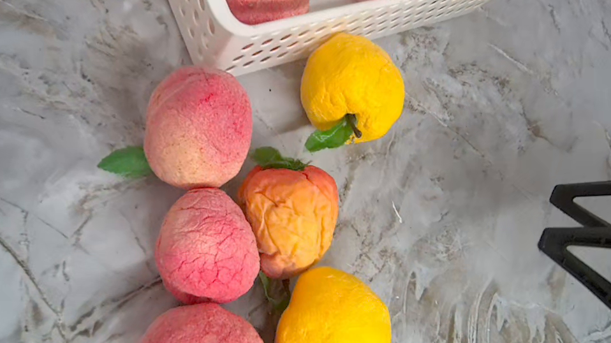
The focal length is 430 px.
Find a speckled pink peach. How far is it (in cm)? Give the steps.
Position in the image: (208, 262)
Edge pixels: (156, 247), (256, 243)
Size in the image = sqrt((256 - 156)^2 + (247 - 243)^2) = 100 px
Actual size ≈ 5.3 cm
Distance from the camera = focal length * actual size / size in the image = 430 * 5.3 / 100 = 22.8 cm
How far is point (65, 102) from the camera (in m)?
0.265
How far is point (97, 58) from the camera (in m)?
0.278
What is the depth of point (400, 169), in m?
0.366
